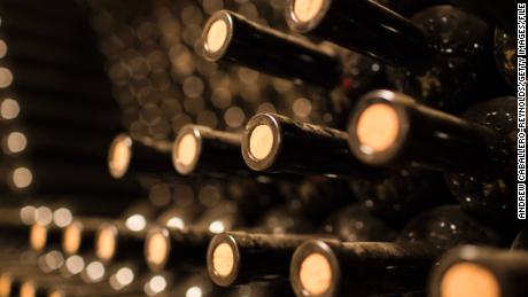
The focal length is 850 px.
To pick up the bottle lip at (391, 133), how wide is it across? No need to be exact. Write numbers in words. Three centimetres
